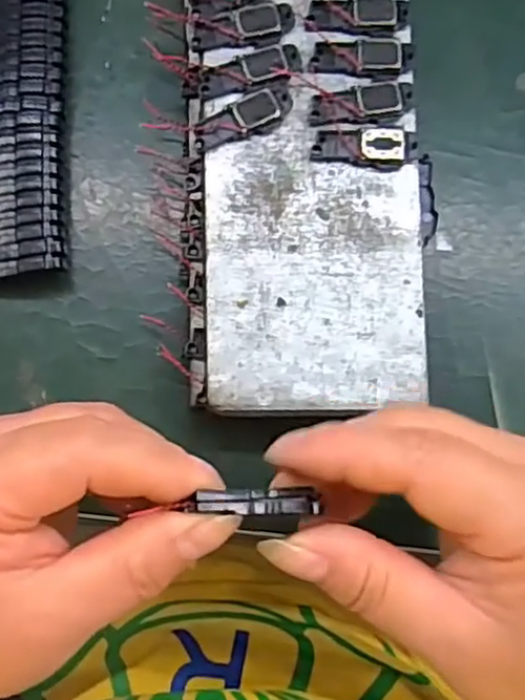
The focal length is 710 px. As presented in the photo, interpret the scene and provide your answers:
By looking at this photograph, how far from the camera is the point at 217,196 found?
0.853 feet

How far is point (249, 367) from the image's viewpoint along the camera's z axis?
254mm

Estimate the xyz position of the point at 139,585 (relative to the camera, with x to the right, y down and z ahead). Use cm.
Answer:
(-3.3, 6.2, 18.4)

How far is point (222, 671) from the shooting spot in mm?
297

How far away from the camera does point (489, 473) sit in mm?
181

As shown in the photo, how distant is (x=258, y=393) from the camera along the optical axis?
254 mm

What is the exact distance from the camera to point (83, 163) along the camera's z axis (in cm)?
28.6

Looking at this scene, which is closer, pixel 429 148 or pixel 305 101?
pixel 305 101

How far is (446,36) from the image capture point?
0.309 m

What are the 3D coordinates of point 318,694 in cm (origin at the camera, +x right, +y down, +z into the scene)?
(2.2, 14.1, 29.4)

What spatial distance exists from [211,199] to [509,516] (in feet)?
0.488

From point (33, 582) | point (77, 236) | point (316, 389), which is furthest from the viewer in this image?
point (77, 236)

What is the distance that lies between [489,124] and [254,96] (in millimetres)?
107

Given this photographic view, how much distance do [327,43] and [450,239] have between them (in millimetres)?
91

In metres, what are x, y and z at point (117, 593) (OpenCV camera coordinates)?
(-0.038, 0.064, 0.182)

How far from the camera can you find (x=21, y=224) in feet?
0.866

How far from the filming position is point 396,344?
0.261 metres

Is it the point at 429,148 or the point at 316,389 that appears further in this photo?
the point at 429,148

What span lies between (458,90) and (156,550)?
23.0 cm

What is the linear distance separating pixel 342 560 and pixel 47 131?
193mm

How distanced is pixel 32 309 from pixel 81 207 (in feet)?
0.151

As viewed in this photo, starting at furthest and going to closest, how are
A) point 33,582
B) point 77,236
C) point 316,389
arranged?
point 77,236, point 316,389, point 33,582
